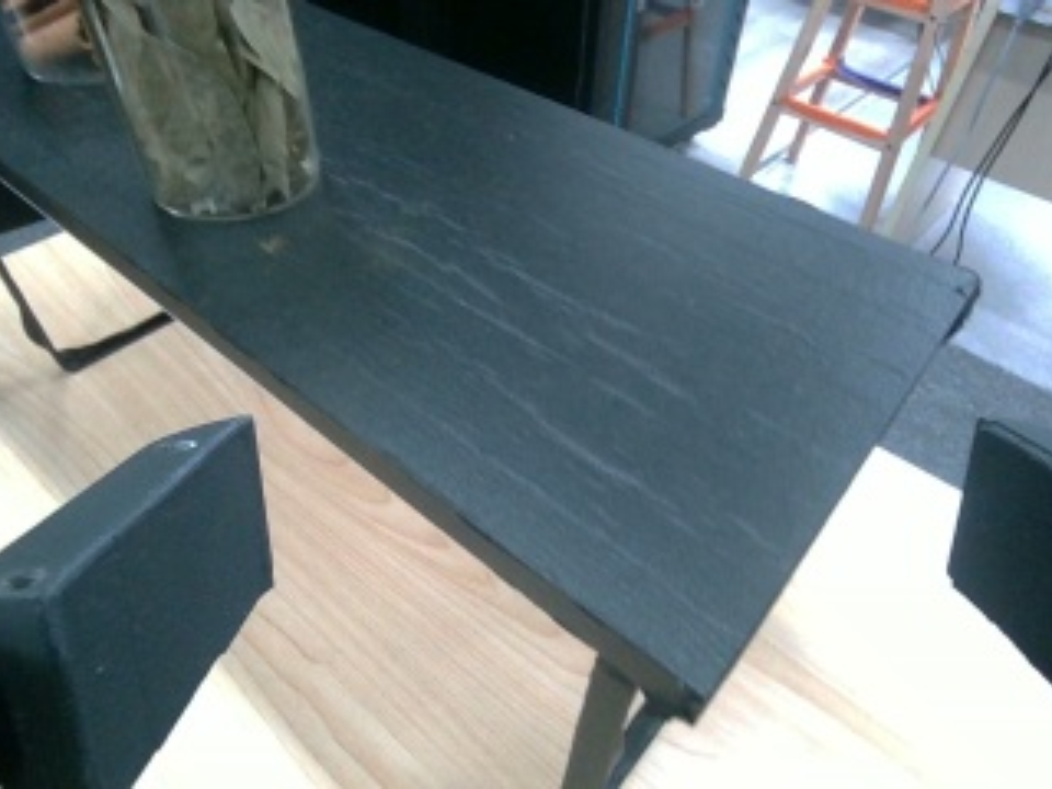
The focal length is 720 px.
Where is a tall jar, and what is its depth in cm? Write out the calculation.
Pixel: (205, 106)
Endpoints: (126, 117), (303, 82)
Apparent size = sqrt((303 - 126)^2 + (117 - 82)^2) = 180 px
Actual size ≈ 6.3 cm
Depth = focal length * actual size / apparent size = 720 * 6.3 / 180 = 25.2 cm
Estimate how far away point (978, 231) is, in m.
1.867
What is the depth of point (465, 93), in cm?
35.7
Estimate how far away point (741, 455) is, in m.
0.202
